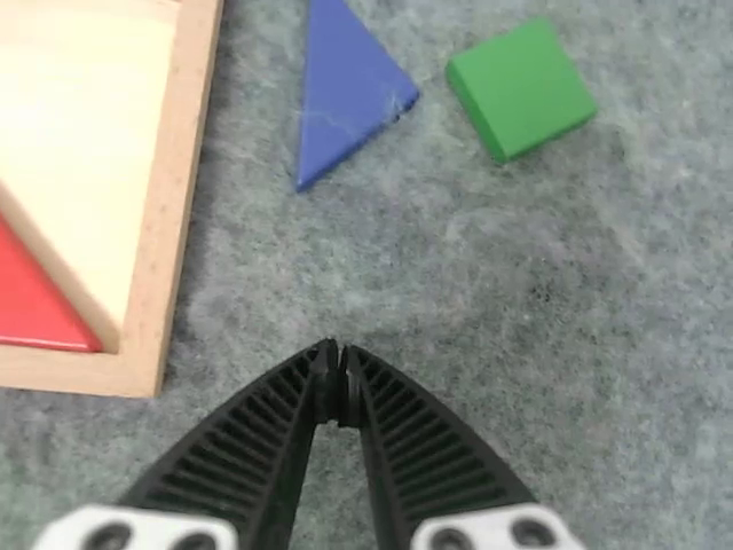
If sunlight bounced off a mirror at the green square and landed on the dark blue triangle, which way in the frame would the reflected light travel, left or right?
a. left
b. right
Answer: a
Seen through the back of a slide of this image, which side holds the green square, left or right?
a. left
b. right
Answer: a
